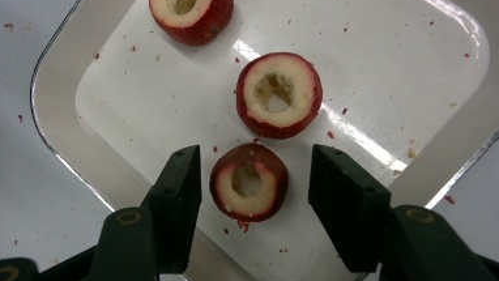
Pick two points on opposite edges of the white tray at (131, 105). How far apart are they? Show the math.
Actual size: about 15.6 cm
Opposite edges: (51, 147), (478, 147)
Apparent size = 478 - 51 = 427 px
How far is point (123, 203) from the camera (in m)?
0.12
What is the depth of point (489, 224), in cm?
10.4
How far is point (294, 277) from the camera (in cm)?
11.5
